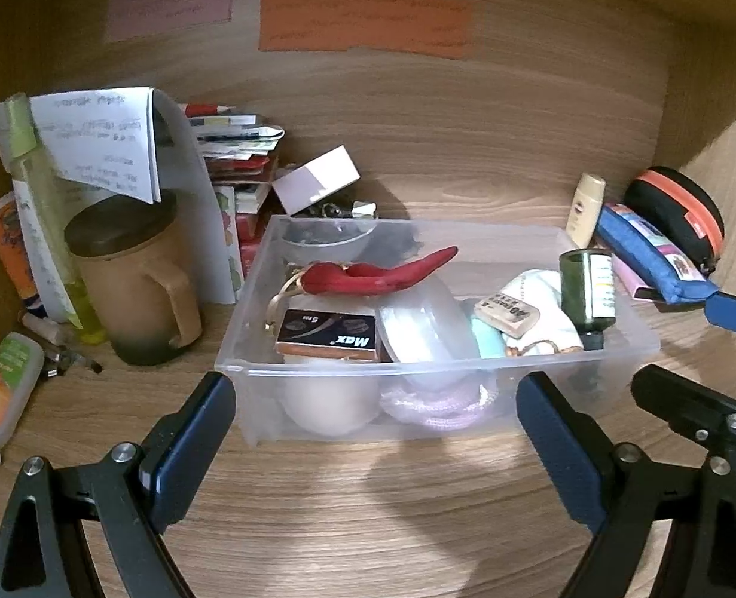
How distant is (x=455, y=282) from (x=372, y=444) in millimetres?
172

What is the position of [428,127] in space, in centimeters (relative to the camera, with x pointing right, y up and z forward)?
(6.1, 17.3, 34.0)

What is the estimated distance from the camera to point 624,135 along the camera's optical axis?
13.80 inches

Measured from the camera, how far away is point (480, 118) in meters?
0.34

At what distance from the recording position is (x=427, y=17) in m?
0.27

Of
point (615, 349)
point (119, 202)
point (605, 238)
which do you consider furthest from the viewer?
point (605, 238)

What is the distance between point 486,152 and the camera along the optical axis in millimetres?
360

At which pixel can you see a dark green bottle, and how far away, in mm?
(589, 292), 203 mm

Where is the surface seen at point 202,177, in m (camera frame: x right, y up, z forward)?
(-0.115, 0.082, 0.226)

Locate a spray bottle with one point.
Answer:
[45, 211]

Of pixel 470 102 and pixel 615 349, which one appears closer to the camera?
pixel 615 349

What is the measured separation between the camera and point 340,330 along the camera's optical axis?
173 millimetres

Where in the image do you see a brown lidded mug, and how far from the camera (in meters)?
(137,277), 0.193 meters

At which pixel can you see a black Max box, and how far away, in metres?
[329,340], 0.168 metres

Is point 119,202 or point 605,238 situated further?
point 605,238

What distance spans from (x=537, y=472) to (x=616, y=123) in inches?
16.24

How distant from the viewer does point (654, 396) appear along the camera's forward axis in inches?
3.81

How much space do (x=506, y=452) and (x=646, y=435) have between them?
11.5cm

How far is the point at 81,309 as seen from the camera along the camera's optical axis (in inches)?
9.21

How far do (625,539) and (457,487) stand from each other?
0.506 ft

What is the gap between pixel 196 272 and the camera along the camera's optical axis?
11.23 inches

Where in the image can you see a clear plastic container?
(639, 334)
